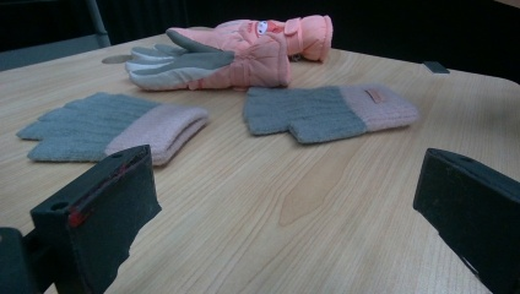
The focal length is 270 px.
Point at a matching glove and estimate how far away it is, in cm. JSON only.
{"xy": [328, 113], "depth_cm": 25.7}
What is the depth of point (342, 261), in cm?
14.0
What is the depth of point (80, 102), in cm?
27.8
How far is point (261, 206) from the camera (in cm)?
17.2
